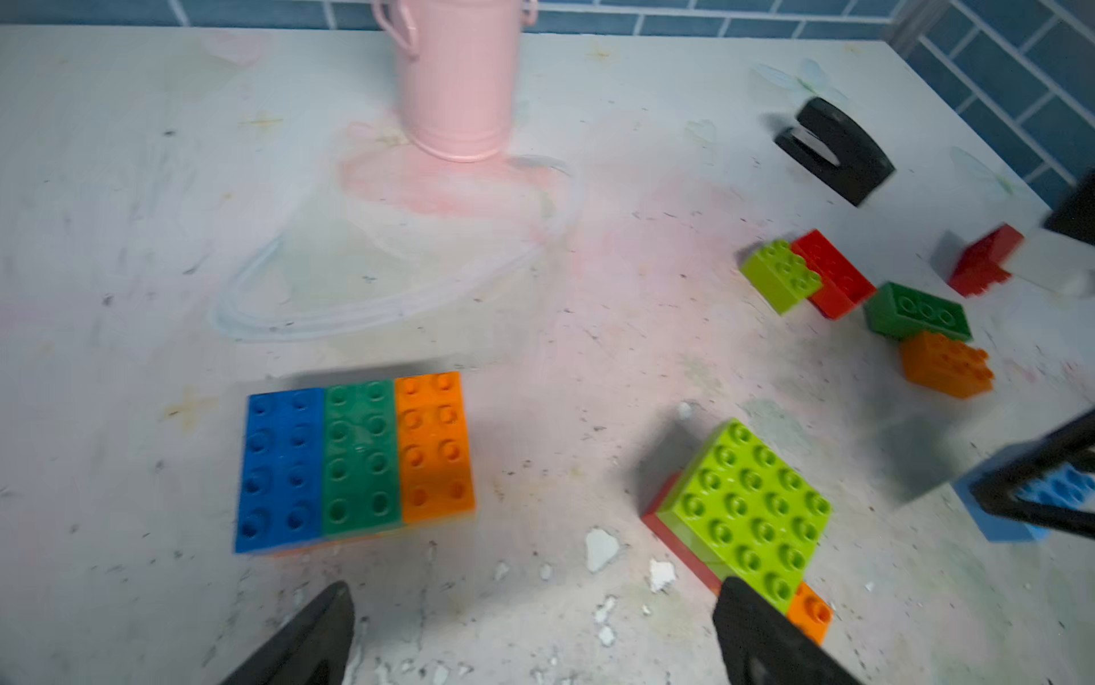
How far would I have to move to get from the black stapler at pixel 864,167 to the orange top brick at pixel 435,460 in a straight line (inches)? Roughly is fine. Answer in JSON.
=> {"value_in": 17}
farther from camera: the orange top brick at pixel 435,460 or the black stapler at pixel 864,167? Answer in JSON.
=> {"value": "black stapler"}
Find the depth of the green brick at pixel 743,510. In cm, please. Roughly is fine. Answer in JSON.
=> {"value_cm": 19}
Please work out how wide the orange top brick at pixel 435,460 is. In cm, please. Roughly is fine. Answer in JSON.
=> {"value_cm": 3}
